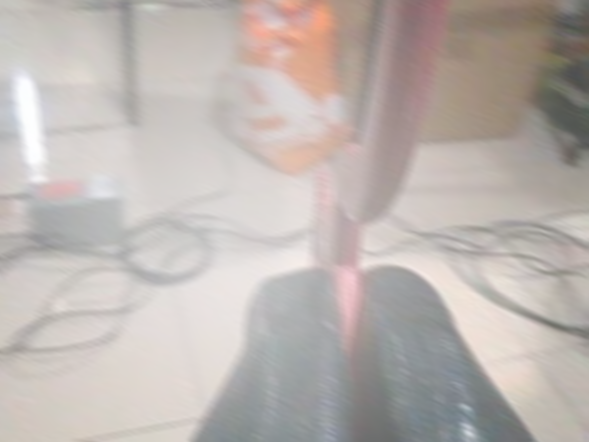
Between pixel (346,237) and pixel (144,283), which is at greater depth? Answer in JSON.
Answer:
{"answer": "pixel (144,283)"}
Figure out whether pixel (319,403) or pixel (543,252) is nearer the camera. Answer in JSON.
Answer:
{"answer": "pixel (319,403)"}
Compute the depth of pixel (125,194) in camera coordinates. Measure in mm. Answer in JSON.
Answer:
{"answer_mm": 1279}
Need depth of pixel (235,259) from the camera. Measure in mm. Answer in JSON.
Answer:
{"answer_mm": 1184}
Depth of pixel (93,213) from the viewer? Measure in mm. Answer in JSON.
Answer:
{"answer_mm": 1118}
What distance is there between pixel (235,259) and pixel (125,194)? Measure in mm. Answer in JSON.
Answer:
{"answer_mm": 256}
